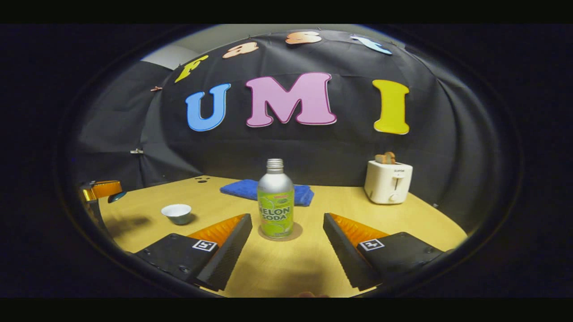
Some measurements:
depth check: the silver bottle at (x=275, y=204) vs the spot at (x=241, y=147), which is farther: The spot at (x=241, y=147)
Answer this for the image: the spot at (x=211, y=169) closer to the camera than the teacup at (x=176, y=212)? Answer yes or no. No
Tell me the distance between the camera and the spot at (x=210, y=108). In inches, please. Roughly 24.5 in
